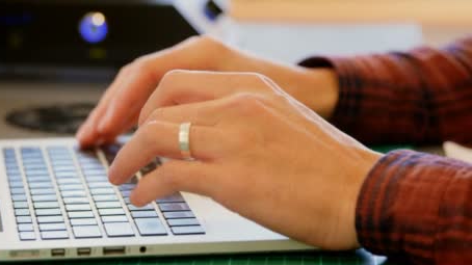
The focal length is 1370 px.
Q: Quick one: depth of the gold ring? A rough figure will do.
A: 31 inches.
